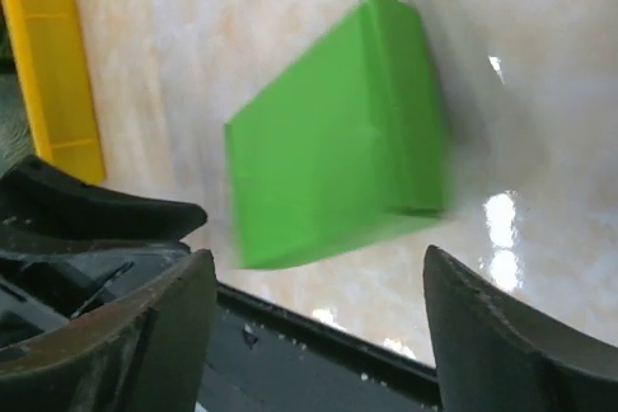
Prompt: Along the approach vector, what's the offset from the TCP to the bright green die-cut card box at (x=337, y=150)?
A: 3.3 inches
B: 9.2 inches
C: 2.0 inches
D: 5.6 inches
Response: C

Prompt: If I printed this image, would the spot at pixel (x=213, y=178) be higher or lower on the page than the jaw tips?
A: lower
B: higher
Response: B

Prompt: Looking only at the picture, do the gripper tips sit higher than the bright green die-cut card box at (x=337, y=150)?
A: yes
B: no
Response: B

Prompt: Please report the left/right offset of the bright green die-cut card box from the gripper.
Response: 0.2 inches right

